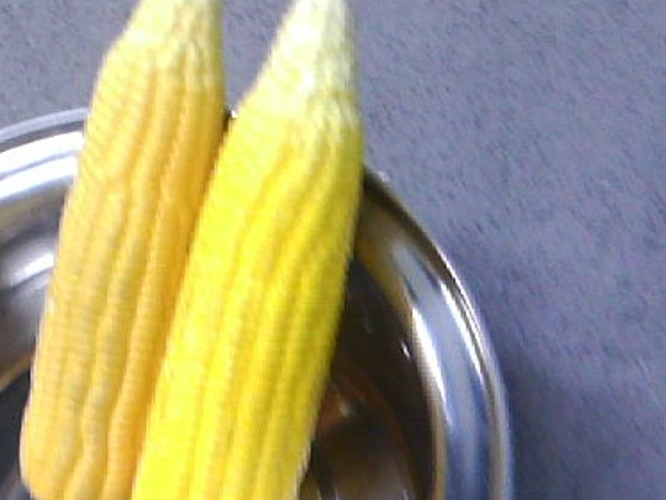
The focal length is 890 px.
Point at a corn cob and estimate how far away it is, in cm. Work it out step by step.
Location: (154, 131)
Edge pixels: (63, 221), (184, 252)
Span in pixels = sqrt((184 - 63)^2 + (252 - 221)^2) = 125 px
Physical span: about 3.7 cm
Distance = focal length * physical span / span in pixels = 890 * 3.7 / 125 = 26.3 cm
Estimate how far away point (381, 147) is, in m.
0.454
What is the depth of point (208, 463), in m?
0.256
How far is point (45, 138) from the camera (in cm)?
28.5
